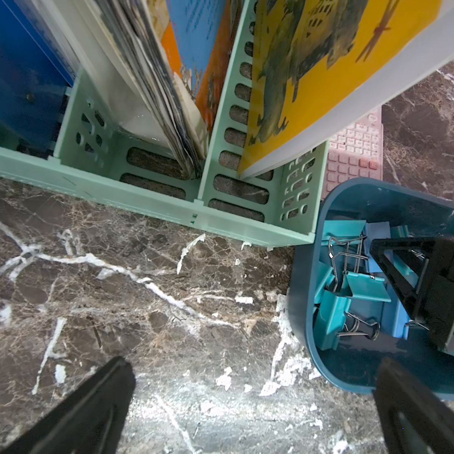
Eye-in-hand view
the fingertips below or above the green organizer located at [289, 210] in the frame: below
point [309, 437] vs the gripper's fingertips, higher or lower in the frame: lower
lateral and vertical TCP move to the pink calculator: right by 11.7 centimeters and up by 3.7 centimeters
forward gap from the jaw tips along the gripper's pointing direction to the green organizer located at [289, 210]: 14.9 centimeters
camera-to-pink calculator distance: 28.3 centimeters
